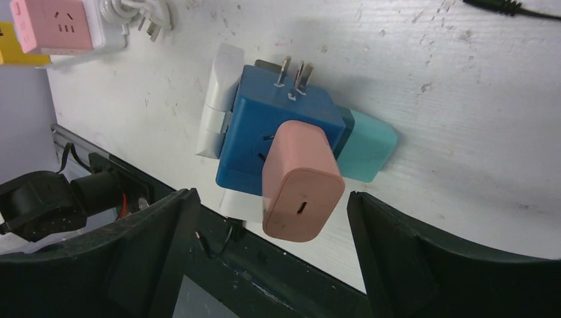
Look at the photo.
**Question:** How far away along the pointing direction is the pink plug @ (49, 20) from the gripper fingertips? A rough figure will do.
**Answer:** I'd say 255mm.

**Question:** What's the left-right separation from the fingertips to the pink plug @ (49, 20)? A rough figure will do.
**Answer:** Something like 263mm to the left.

